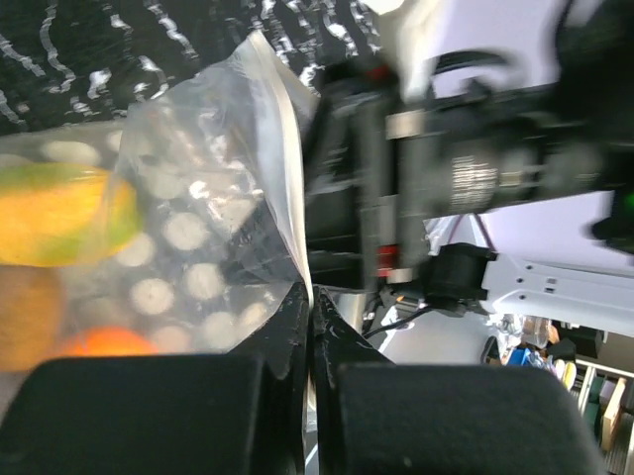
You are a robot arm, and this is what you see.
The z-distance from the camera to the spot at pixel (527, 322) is 86 centimeters.
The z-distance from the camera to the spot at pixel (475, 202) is 18 centimeters.
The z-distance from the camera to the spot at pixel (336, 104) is 15 centimeters.
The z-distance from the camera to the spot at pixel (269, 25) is 39 centimeters.
